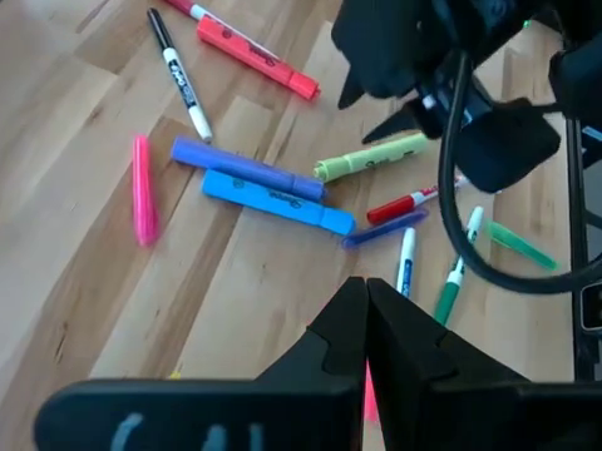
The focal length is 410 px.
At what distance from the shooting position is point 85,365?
9.88 inches

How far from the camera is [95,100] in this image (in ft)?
1.063

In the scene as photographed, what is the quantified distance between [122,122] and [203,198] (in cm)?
8.7

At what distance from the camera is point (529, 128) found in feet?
0.755

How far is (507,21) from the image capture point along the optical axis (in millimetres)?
189

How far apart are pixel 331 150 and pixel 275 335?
0.169 meters

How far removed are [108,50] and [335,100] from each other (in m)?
0.197

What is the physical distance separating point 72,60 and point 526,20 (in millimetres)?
324

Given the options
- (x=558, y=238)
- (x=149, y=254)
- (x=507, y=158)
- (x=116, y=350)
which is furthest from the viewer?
(x=558, y=238)

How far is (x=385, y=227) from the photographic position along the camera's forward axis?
0.335m

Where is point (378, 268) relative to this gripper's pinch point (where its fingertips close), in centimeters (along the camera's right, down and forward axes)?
(4.4, 1.5, 21.8)

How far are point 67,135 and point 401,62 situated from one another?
0.819ft

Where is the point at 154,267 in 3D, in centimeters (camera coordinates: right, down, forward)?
(-9.9, 2.9, 28.4)

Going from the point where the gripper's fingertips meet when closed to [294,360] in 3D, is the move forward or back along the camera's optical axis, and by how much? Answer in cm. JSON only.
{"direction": "back", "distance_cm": 4.5}

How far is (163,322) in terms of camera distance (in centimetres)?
27.1

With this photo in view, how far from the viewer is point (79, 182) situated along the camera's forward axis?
0.969 feet

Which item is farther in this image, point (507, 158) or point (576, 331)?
point (576, 331)

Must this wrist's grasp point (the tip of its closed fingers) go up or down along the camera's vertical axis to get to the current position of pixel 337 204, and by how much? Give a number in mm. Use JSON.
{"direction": "up", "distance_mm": 37}

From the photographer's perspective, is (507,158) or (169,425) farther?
(507,158)

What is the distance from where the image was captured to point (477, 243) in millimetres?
362

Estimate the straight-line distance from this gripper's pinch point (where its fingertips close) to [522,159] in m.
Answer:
0.162

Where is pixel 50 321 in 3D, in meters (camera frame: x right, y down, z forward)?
(-0.151, 0.058, 0.256)

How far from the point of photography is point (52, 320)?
0.256m

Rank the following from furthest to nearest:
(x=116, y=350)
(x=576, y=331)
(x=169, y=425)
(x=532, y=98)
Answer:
(x=532, y=98)
(x=576, y=331)
(x=116, y=350)
(x=169, y=425)

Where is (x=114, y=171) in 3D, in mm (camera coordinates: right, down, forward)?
(-134, -39, 305)

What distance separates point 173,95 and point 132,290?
0.541ft

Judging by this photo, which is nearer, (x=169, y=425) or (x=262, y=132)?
(x=169, y=425)
